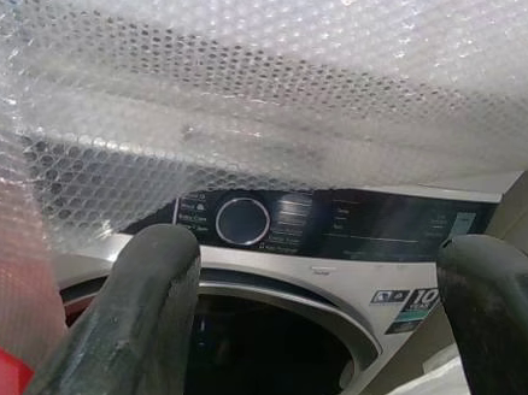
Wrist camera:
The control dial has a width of 5.1 centimeters.
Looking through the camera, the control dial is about 46.2 centimeters away.
